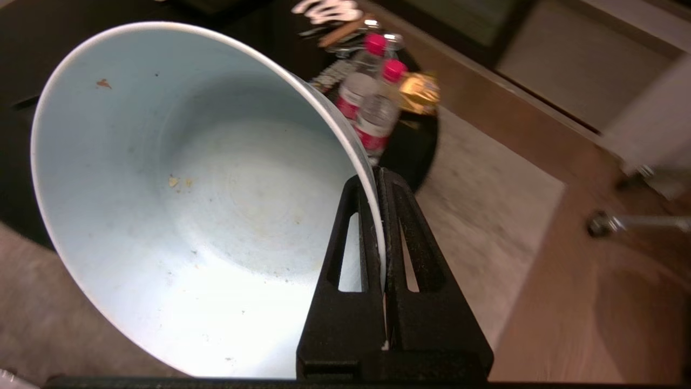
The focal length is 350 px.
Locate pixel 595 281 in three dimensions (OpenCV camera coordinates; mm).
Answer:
(846, 278, 1175)

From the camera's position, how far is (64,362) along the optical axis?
758mm

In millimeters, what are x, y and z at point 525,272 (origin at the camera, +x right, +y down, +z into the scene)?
(584, 236, 1131)

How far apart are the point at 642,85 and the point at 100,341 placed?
2.468 meters

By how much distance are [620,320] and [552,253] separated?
0.891ft

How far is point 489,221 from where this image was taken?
122.2 centimetres

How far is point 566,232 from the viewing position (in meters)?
1.271

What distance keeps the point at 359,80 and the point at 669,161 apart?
1.524 metres

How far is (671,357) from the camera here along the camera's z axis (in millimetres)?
1080

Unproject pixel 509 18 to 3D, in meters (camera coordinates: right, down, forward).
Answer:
(0.769, -0.848, 1.625)

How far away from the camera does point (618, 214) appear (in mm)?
1398

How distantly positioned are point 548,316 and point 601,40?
163.0 centimetres

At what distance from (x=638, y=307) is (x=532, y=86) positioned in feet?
3.676

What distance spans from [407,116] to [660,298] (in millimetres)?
1155

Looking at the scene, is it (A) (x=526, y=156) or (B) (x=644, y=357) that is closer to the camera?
(B) (x=644, y=357)

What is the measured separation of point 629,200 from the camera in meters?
1.460

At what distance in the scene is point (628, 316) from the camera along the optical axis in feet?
3.693

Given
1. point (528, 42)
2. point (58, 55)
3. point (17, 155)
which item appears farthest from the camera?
point (528, 42)

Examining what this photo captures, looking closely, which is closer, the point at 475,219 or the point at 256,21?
the point at 256,21

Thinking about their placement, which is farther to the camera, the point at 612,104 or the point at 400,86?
the point at 612,104

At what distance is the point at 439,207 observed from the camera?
122.5 centimetres

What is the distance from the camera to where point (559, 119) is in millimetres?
1686

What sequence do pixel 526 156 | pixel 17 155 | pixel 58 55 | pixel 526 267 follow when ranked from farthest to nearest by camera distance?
pixel 526 156 → pixel 526 267 → pixel 58 55 → pixel 17 155
